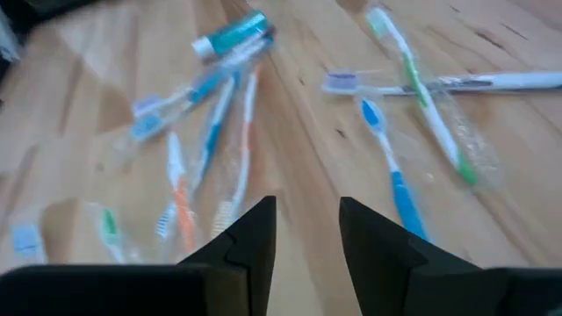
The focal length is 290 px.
From the camera, how far is the thin handle at (x=407, y=207)? [millimetres] -> 180
How far up or down in the gripper frame must the TCP shift to be aligned with the blue-and-white toothbrush at (x=371, y=113)? [millimetres] -> up 10
Does the thin handle at (x=407, y=207) sit on the left-hand side of the gripper in this picture? Reply YES or NO. -> NO
